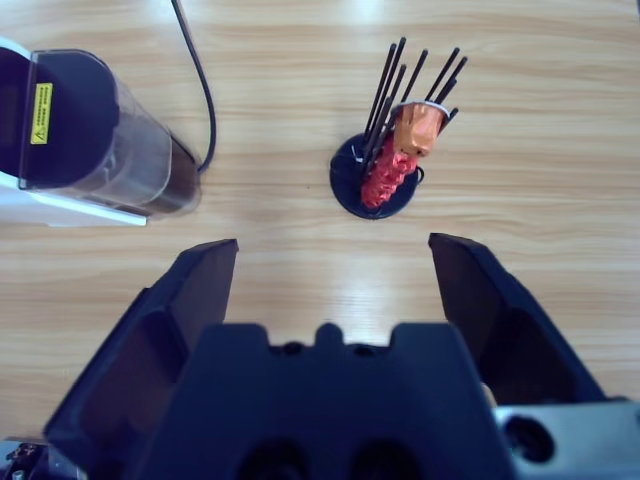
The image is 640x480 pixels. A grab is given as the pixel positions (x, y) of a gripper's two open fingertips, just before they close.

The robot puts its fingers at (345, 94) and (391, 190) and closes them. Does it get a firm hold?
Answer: No

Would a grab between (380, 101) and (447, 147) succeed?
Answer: Yes

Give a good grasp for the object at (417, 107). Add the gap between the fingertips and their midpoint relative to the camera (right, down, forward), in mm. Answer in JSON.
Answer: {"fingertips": [[372, 90], [452, 137]], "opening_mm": 64, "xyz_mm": [58, -97, 206]}

